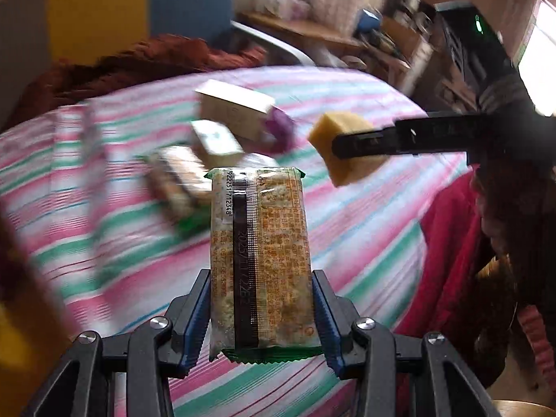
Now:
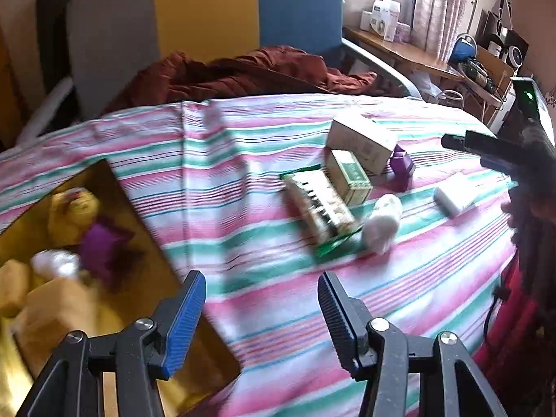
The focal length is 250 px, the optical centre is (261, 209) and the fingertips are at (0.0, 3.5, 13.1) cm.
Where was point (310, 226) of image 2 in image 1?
[170, 203]
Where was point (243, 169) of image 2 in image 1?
[106, 159]
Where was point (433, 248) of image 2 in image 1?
[324, 205]
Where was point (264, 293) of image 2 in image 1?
[133, 281]
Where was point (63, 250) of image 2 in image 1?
out of view
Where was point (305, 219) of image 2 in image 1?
[166, 197]
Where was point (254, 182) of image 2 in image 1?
[114, 170]
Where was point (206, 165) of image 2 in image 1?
[78, 163]
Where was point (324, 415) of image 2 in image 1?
[222, 413]
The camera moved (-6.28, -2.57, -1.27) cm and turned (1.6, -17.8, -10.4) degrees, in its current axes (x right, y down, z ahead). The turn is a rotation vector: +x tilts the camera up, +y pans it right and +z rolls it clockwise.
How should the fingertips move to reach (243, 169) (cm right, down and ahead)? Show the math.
Match in image 1: (106, 159)
Lens distortion: too large to triangulate
Depth by eye ≈ 31.2 cm
Right of the camera = (x - centre x) · depth / focal length = (243 - 261) · 31.2 / 250 = -2.2 cm
Down from the camera = (y - centre y) · depth / focal length = (169 - 209) · 31.2 / 250 = -5.0 cm
Offset = (right, down, depth) - fingertips = (-2.2, -5.0, 31.2) - (0.0, 3.5, 13.1) = (-2.2, -8.5, 18.1) cm
Would the fingertips close on that exact spot? no
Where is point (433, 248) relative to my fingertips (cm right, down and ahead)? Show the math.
Match in image 1: (324, 205)
Lens distortion: too large to triangulate
Depth by eye ≈ 25.9 cm
Right of the camera ≈ 21.7 cm
Down from the camera ≈ 4.9 cm
Offset = (right, down, depth) - fingertips = (21.7, 4.9, 25.9) - (0.0, 3.5, 13.1) = (21.7, 1.4, 12.8) cm
Would the fingertips close on that exact spot? no
